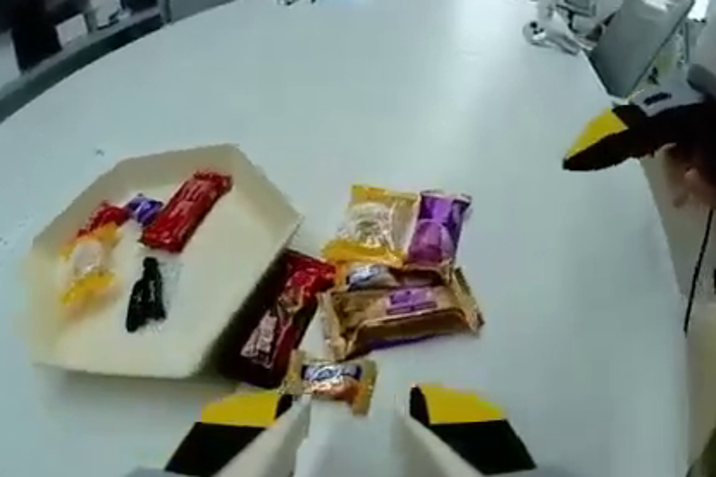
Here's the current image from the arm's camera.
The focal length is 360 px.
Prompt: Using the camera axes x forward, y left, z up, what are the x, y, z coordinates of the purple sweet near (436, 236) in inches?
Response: (8.6, -2.2, -0.1)

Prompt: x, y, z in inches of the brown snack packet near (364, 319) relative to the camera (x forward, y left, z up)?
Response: (7.2, -0.4, -1.8)

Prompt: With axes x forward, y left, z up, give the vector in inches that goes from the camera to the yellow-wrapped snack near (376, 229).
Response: (8.9, -0.7, 0.0)

